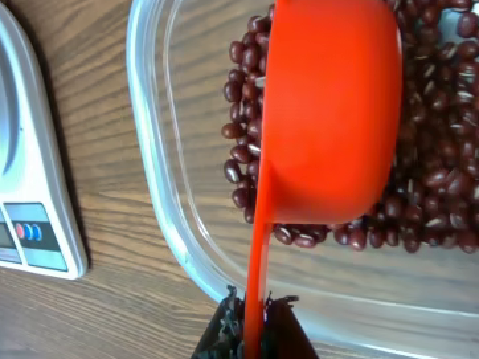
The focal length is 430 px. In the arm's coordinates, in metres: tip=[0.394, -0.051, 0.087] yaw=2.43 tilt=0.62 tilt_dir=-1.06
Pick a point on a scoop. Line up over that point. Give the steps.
Scoop: pixel (331, 97)
Spot straight below the gripper: (365, 236)
Error right in the picture: about 0.006 m (measured parallel to the ground, though from here the point appears left of the landing spot)
Error up in the picture: about 0.049 m
Picture right, in the arm's axes = (cos(yaw), sin(yaw)) = (cos(2.43), sin(2.43)) = (-0.757, 0.653)
Picture up, in the arm's axes = (-sin(yaw), cos(yaw)) = (-0.653, -0.757)
Move = error right * picture right + error up * picture up = 0.006 * (-0.757, 0.653) + 0.049 * (-0.653, -0.757) = (-0.037, -0.033) m
Goal = tip + move = (0.394, -0.051) + (-0.037, -0.033) = (0.357, -0.084) m
Length of the move = sqrt((-0.037)^2 + (-0.033)^2) = 0.050 m
Lined up before moving (within 0.02 m)? 0.050 >= 0.02, so no
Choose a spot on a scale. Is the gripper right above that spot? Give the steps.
Scale: pixel (17, 200)
Spot straight below the gripper: (365, 236)
Error right in the picture: about -0.281 m
Error up in the picture: about -0.045 m (measured parallel to the ground, though from here the point appears above the landing spot)
Picture right, in the arm's axes = (cos(yaw), sin(yaw)) = (cos(2.43), sin(2.43)) = (-0.757, 0.653)
Picture up, in the arm's axes = (-sin(yaw), cos(yaw)) = (-0.653, -0.757)
Move = error right * picture right + error up * picture up = -0.281 * (-0.757, 0.653) + (-0.045) * (-0.653, -0.757) = (0.242, -0.149) m
Goal = tip + move = (0.394, -0.051) + (0.242, -0.149) = (0.636, -0.200) m
Length of the move = sqrt(0.242^2 + (-0.149)^2) = 0.284 m
Lined up (within 0.02 m)? 0.284 >= 0.02, so no
